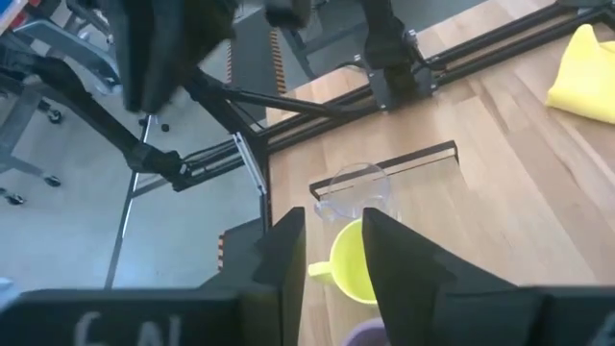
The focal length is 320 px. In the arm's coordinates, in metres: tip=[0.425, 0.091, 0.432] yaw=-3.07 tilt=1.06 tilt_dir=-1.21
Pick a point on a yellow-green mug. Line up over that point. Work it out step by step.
Yellow-green mug: at (342, 272)
Where the gripper would land: below the image
Error right in the image ≈ -0.077 m
Error up in the image ≈ 0.063 m
Image right, in the arm's axes = (cos(yaw), sin(yaw)) = (cos(-3.07), sin(-3.07)) = (-0.997, -0.072)
Image up, in the arm's axes = (-sin(yaw), cos(yaw)) = (0.072, -0.997)
Move = error right × image right + error up × image up = -0.077 × (-0.997, -0.072) + 0.063 × (0.072, -0.997) = (0.081, -0.057) m
New position = tip + move = (0.425, 0.091) + (0.081, -0.057) = (0.506, 0.034) m
Length of the move = √(0.081² + (-0.057)²) = 0.099 m
Lined up before the move (within 0.02 m)? 0.099 ≥ 0.02, so no
